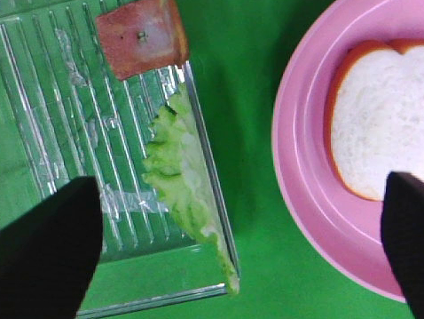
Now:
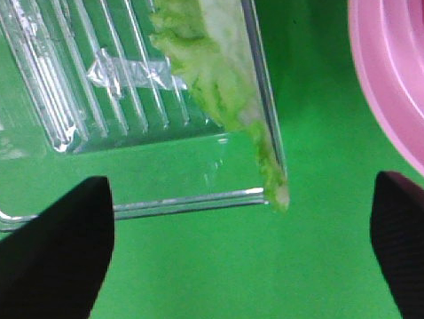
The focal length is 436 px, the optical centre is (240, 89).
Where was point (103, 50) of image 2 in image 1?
[107, 185]
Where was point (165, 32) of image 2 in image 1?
[153, 171]
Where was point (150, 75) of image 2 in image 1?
[141, 202]
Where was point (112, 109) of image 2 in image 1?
[111, 230]
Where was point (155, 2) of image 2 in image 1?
[146, 150]
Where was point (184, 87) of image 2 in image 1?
[166, 210]
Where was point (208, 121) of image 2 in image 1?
[183, 235]
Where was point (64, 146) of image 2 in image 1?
hidden
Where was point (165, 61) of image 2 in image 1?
[152, 192]
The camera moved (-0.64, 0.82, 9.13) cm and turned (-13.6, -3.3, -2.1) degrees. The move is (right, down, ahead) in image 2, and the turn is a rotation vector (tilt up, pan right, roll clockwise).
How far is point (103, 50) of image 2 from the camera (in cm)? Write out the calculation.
In image 1: (107, 185)
Lens distortion: small
Without the rotation = (107, 185) rotated by (13.6, 3.3, 2.1) degrees = (135, 75)
Parallax in x = 135 - 103 = 32 px
Pixels from centre = 135 - 240 = -105 px
Depth = (focal length · move right - pixels from centre · move ahead) / parallax = (436 · (-0.64) - (-105) · 9.13) / 32 = (-279.04 - (-958.65)) / 32 = 679.61 / 32 = 21.2 cm
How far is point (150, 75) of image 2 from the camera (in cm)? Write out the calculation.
In image 1: (141, 202)
Lens distortion: small
Without the rotation = (141, 202) rotated by (13.6, 3.3, 2.1) degrees = (168, 92)
Parallax in x = 168 - 150 = 18 px
Pixels from centre = 168 - 240 = -72 px
Depth = (focal length · move right - pixels from centre · move ahead) / parallax = (436 · (-0.64) - (-72) · 9.13) / 18 = (-279.04 - (-657.36)) / 18 = 378.32 / 18 = 21.0 cm
